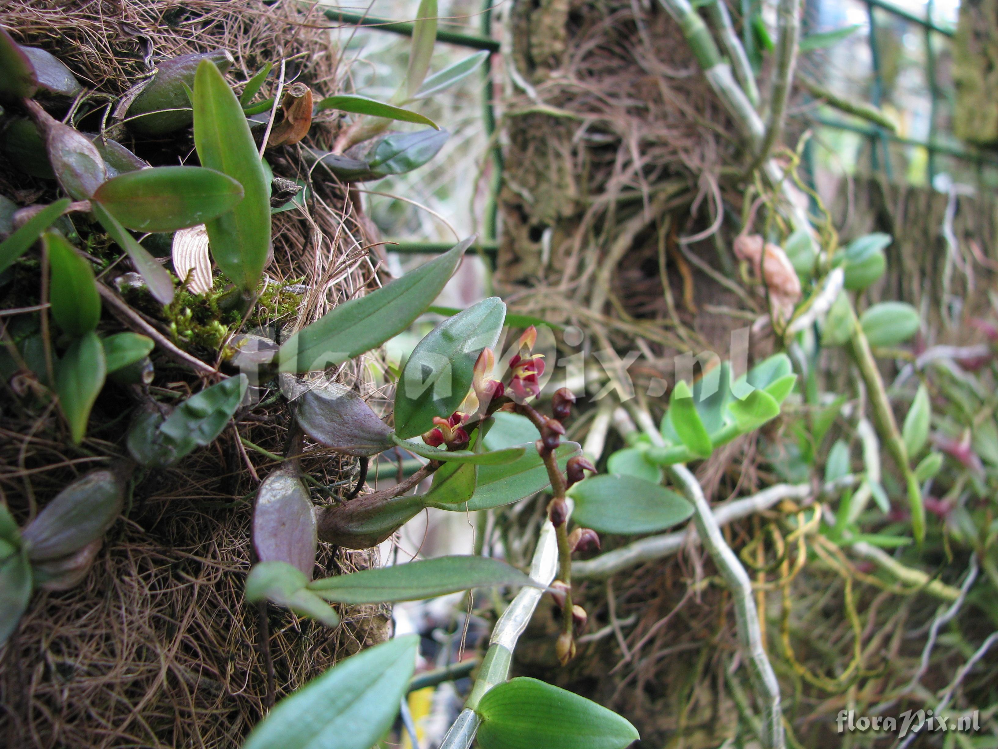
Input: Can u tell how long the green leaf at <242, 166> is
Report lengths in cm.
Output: 5.2 centimeters
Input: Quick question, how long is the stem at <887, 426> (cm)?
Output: 10.6 centimeters
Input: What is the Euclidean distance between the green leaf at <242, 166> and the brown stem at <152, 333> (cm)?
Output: 4.2 centimeters
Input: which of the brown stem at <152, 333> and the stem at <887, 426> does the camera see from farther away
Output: The stem
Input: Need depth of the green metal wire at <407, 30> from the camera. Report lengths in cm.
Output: 32.1 centimeters
